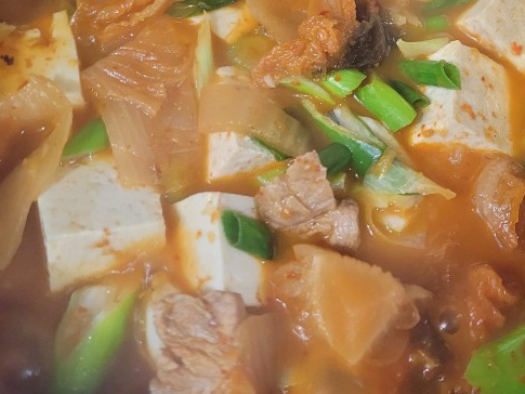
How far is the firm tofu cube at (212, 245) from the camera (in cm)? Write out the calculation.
Endpoints: (245, 196), (246, 306)
Physical size ~ 2.6 cm
Apparent size = sqrt((246 - 245)**2 + (306 - 196)**2) = 110 px
Focal length ~ 830 px
Distance from the camera = focal length * physical size / apparent size = 830 * 2.6 / 110 = 19.6 cm
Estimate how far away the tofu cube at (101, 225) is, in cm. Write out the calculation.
Endpoints: (42, 237), (159, 195)
Physical size ~ 2.9 cm
Apparent size = sqrt((159 - 42)**2 + (237 - 195)**2) = 124 px
Distance from the camera = focal length * physical size / apparent size = 830 * 2.9 / 124 = 19.4 cm
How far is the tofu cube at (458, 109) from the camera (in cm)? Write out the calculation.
Endpoints: (458, 40), (458, 146)
Physical size ~ 2.7 cm
Apparent size = 146 - 40 = 106 px
Distance from the camera = focal length * physical size / apparent size = 830 * 2.7 / 106 = 21.1 cm
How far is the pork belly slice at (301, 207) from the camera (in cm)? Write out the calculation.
Endpoints: (289, 161), (355, 249)
Physical size ~ 2.6 cm
Apparent size = sqrt((355 - 289)**2 + (249 - 161)**2) = 110 px
Distance from the camera = focal length * physical size / apparent size = 830 * 2.6 / 110 = 19.6 cm
